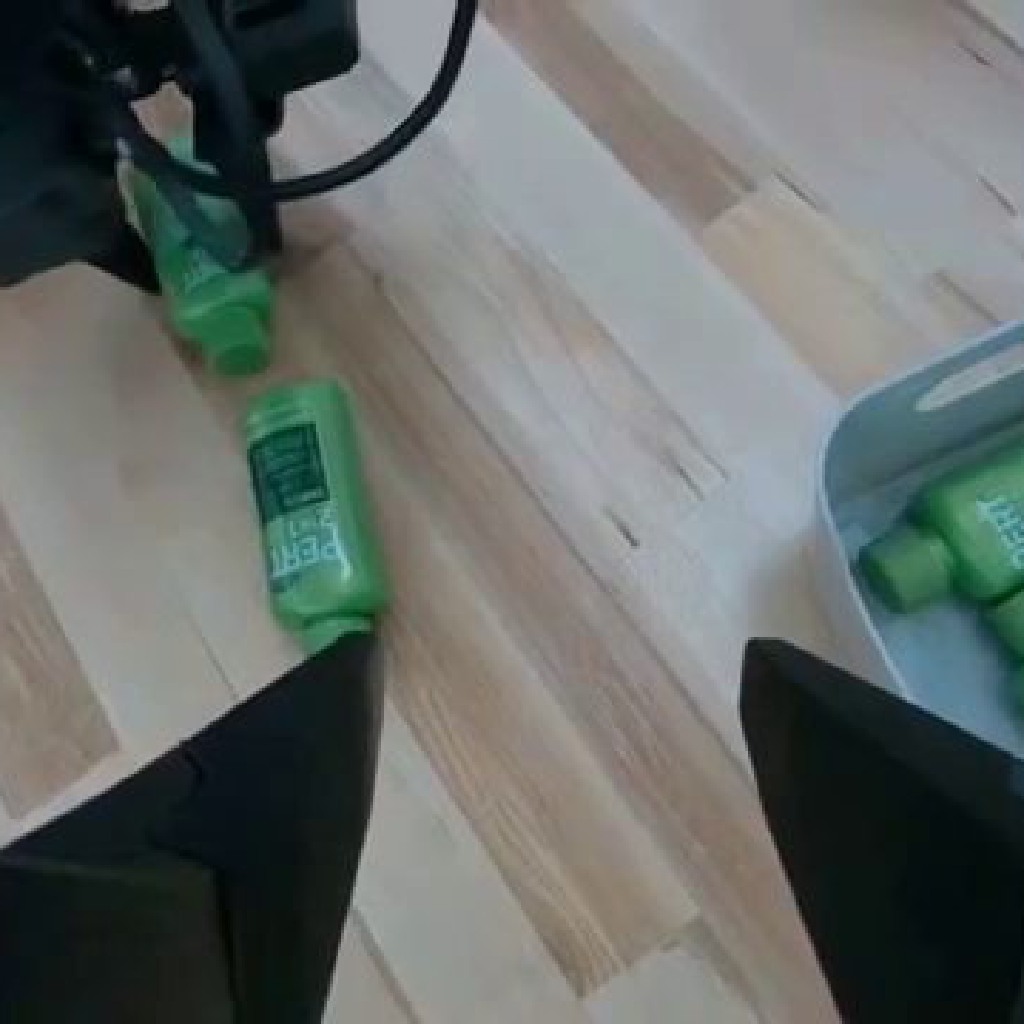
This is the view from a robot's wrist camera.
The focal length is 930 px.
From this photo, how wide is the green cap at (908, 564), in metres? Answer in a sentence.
The physical width of the green cap at (908, 564) comes out to 0.022 m.
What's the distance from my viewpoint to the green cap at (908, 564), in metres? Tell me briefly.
The green cap at (908, 564) sits 0.261 m from the camera.
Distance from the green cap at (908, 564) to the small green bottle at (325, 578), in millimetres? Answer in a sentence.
The real-world distance between the small green bottle at (325, 578) and the green cap at (908, 564) is approximately 172 mm.
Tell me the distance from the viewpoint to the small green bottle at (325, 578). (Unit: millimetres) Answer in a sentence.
The camera is separated from the small green bottle at (325, 578) by 292 mm.
